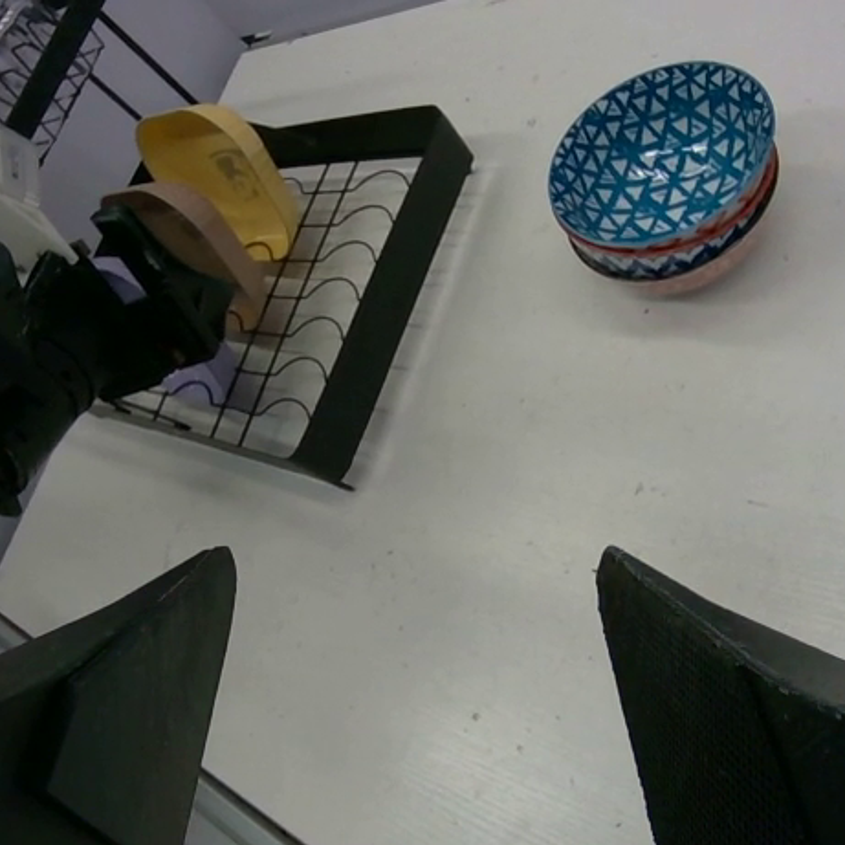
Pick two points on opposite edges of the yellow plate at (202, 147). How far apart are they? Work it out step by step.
Real size ≈ 14.5 cm
Edge pixels: (157, 116), (295, 224)
Size in pixels = sqrt((295 - 157)^2 + (224 - 116)^2) = 175 px
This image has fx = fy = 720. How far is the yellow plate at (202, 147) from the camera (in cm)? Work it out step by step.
Distance from the camera = focal length * real size / size in pixels = 720 * 14.5 / 175 = 59.7 cm
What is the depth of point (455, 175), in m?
0.543
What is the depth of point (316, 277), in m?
0.613
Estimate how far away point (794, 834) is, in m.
0.070
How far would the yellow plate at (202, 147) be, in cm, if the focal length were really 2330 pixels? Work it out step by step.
Distance from the camera = focal length * real size / size in pixels = 2330 * 14.5 / 175 = 193.1 cm
